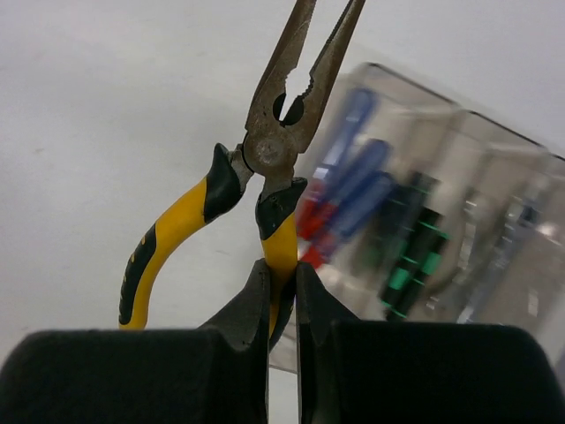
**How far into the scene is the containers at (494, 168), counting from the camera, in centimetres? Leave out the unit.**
32.2

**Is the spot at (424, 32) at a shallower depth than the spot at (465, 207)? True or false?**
true

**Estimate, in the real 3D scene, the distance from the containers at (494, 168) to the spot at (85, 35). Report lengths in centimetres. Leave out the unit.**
35.7

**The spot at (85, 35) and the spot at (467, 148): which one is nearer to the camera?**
spot at (85, 35)

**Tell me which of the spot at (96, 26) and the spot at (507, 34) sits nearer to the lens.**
spot at (96, 26)

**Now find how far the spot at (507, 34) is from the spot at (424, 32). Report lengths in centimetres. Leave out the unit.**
7.6

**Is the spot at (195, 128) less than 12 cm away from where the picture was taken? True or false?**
false

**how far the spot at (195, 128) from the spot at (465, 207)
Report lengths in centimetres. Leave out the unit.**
25.3

